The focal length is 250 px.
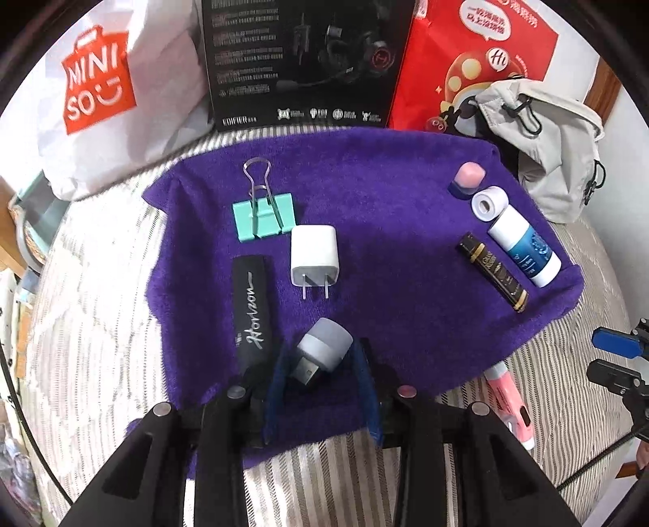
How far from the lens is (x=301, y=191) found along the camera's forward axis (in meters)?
0.194

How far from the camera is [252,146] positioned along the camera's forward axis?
0.582 ft

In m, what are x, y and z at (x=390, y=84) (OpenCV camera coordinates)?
(0.080, -0.226, 0.212)

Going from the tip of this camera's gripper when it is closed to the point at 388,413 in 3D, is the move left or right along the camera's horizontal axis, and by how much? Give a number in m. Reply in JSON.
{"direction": "right", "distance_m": 0.022}

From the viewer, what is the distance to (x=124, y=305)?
0.476ft

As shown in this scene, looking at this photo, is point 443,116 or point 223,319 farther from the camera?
point 443,116

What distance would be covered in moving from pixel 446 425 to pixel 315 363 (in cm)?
7.1

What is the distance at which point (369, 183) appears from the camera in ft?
0.677

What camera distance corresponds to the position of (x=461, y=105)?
210 mm

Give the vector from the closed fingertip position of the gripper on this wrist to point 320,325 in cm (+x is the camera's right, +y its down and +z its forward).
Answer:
(0.0, -1.2, -0.5)

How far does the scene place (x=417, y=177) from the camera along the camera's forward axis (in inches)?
8.59

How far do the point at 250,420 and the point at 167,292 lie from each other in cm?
8.6

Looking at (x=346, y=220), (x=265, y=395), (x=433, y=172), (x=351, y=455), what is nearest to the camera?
(x=265, y=395)

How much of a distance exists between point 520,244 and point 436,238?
0.263ft

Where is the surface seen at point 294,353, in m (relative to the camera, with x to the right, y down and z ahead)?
(-0.014, 0.037, 0.124)

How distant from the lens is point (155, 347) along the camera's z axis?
13.5 centimetres

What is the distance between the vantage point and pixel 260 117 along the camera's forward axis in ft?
0.778

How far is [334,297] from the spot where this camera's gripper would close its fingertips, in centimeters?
3.5

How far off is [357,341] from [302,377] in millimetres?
33

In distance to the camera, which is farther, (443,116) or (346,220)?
(443,116)

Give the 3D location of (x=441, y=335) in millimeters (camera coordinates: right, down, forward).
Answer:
(79, 35, 147)

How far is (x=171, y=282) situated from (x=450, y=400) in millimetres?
182

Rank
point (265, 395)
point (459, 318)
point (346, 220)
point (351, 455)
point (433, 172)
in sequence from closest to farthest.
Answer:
1. point (265, 395)
2. point (351, 455)
3. point (459, 318)
4. point (346, 220)
5. point (433, 172)

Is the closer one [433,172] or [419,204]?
[419,204]

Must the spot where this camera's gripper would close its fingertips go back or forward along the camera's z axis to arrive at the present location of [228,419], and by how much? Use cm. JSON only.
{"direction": "back", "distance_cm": 6.8}

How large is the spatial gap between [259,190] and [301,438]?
0.178 m

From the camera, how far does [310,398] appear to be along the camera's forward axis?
0.124 meters
